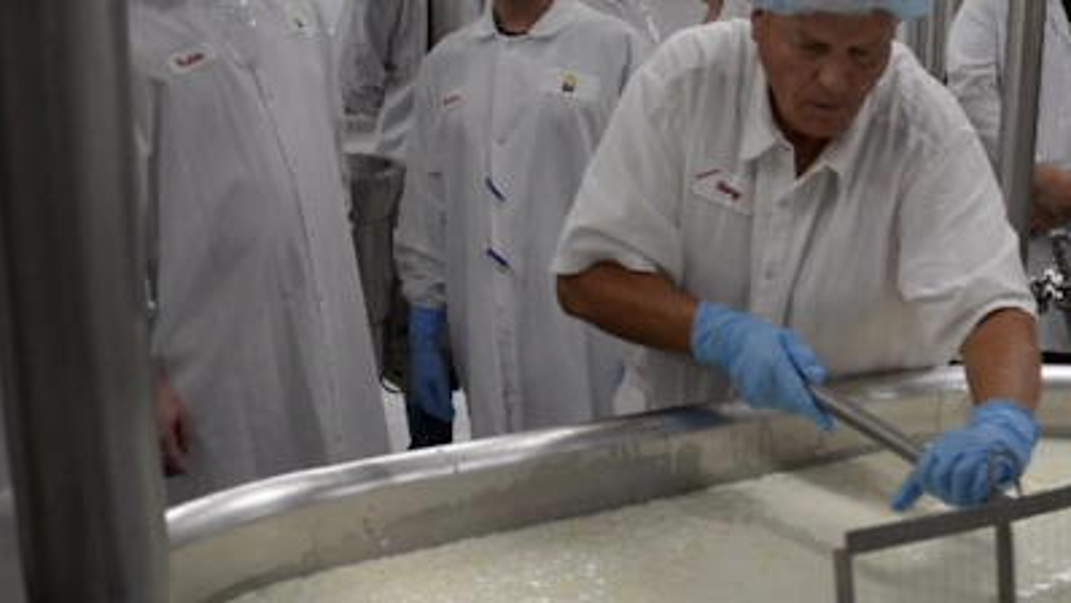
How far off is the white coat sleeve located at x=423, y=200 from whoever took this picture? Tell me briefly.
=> The camera is separated from the white coat sleeve located at x=423, y=200 by 14.8ft.
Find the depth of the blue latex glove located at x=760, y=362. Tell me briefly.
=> The camera is separated from the blue latex glove located at x=760, y=362 by 9.6ft.
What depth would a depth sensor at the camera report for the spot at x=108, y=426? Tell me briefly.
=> Looking through the camera, the spot at x=108, y=426 is about 5.5ft away.
